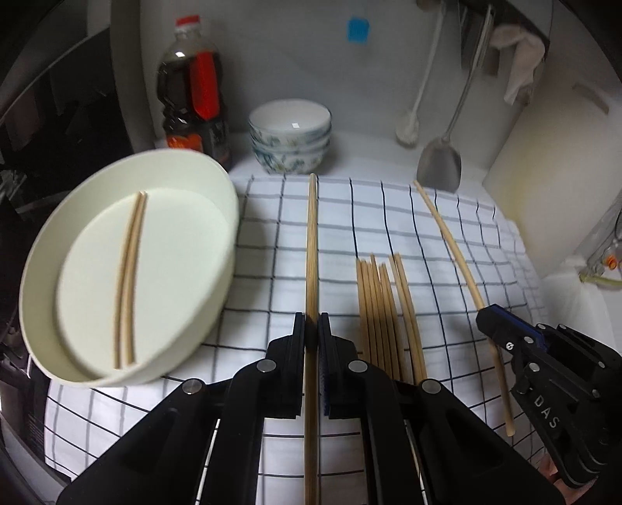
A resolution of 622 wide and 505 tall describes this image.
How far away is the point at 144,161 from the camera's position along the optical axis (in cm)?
24.8

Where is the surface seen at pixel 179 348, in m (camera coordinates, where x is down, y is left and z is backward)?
(0.063, 0.094, -0.144)

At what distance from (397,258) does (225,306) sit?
0.21 metres

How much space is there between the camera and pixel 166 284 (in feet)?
0.68

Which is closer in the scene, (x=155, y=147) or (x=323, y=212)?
(x=323, y=212)

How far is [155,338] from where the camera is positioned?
0.17m

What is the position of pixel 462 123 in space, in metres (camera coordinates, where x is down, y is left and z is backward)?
(-0.274, -0.303, -0.350)

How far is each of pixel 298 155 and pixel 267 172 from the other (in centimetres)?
7.2

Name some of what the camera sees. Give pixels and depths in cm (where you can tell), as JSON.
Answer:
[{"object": "metal spatula", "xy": [441, 163], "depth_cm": 33.2}, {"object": "cream oval tray", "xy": [47, 311]}, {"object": "wooden chopstick", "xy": [311, 249], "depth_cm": 15.9}, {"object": "white board", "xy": [544, 155]}, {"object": "checked cloth", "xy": [428, 233], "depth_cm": 31.9}, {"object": "brush", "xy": [408, 128], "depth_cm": 36.0}]

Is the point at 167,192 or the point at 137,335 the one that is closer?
the point at 137,335

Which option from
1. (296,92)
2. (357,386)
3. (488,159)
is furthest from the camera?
(488,159)

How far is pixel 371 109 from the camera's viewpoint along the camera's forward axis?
1.153 ft

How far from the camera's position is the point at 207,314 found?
0.17 metres

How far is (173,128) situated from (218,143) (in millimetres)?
74

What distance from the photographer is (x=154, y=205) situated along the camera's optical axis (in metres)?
0.26

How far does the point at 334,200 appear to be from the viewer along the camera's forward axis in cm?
31.6

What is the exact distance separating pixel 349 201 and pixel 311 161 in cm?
7.9

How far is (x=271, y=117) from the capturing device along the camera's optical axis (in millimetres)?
306
